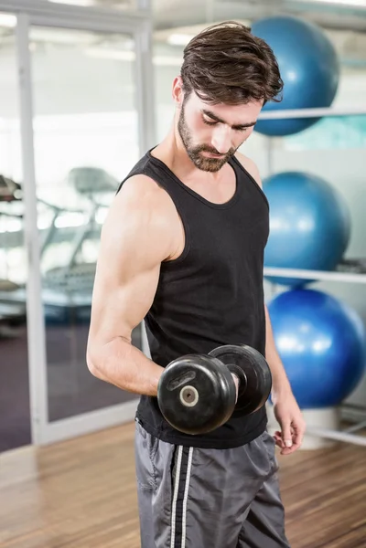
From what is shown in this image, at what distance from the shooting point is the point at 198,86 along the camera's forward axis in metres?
1.23

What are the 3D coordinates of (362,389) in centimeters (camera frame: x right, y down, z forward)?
(76, 49, 348)

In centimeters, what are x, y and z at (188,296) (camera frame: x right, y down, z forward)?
(1, 4, 130)

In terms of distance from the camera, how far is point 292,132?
309cm

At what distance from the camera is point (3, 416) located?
3.65 m

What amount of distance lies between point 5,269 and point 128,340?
2697mm

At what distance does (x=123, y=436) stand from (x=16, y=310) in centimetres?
120

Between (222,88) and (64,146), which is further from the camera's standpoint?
(64,146)

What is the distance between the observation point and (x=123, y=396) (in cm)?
371

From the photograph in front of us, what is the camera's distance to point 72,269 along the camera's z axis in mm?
3512

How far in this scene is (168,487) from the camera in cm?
134

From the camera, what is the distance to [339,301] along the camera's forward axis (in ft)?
10.2

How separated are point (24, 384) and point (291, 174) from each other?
1.80m

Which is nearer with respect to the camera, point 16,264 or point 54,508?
point 54,508

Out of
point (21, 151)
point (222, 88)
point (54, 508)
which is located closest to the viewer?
point (222, 88)

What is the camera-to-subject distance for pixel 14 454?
327 cm

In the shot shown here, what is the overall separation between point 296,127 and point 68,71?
1.01 m

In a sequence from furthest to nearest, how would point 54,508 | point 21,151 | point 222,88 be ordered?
point 21,151 → point 54,508 → point 222,88

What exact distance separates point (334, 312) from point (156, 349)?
177 cm

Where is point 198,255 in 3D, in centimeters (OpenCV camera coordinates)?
(2, -3, 128)

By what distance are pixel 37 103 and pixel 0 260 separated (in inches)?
31.5

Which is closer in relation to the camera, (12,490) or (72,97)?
(12,490)

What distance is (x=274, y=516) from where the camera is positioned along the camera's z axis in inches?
56.6
